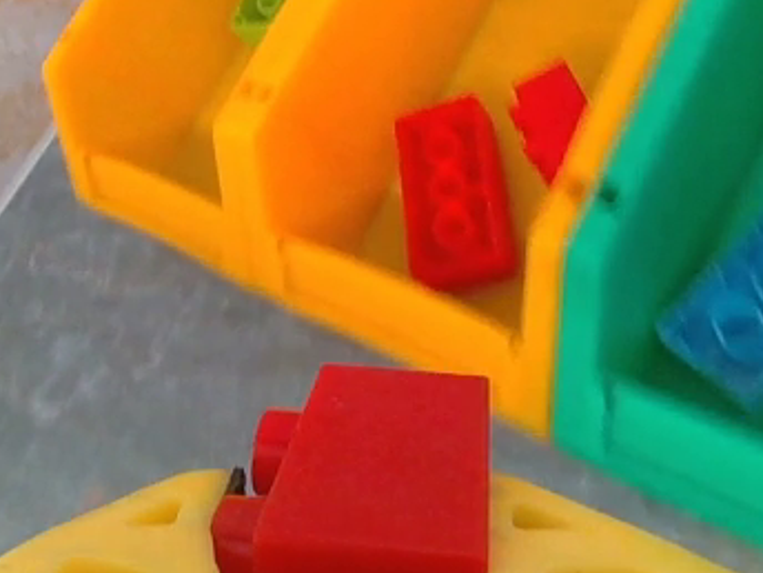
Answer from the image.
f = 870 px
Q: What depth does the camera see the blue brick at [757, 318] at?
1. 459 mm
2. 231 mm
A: 2.
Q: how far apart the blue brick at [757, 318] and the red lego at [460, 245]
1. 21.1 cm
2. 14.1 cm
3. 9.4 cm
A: 3.
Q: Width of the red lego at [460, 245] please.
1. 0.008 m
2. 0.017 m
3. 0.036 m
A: 3.
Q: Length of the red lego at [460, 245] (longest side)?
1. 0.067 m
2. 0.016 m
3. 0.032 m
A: 1.
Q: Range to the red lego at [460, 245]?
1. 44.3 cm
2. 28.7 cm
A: 2.
